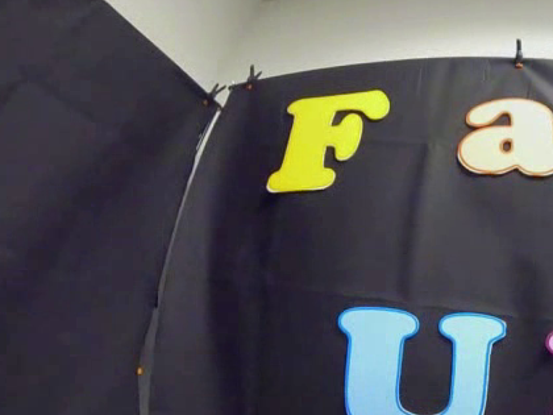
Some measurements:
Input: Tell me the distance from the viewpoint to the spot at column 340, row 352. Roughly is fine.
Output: Close to 65 cm.
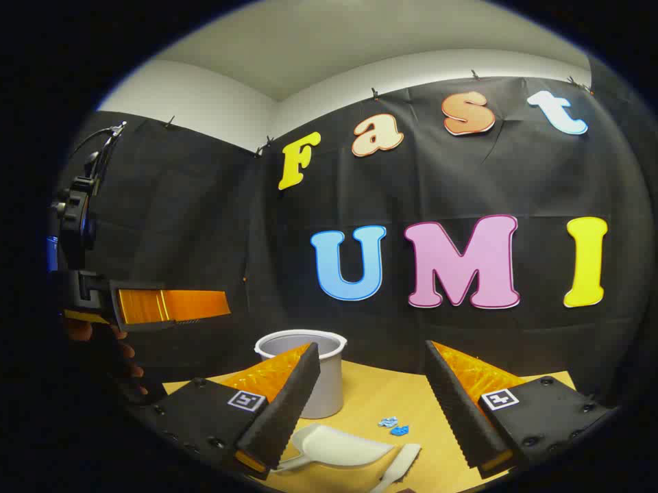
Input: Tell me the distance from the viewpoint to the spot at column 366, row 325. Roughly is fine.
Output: Close to 70 cm.
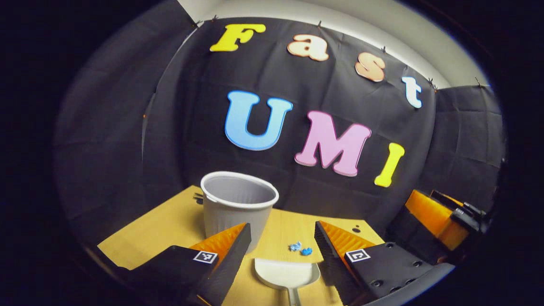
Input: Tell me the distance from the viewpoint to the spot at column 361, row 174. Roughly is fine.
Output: Close to 61 cm.
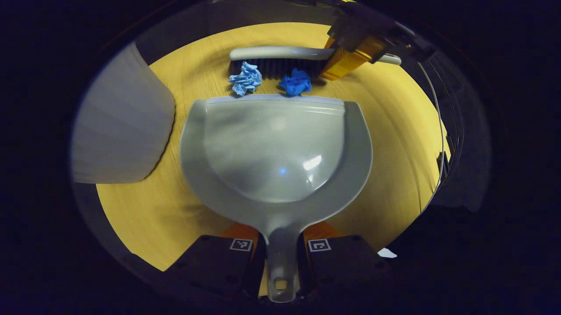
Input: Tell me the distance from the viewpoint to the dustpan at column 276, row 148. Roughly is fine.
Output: Close to 13 cm.
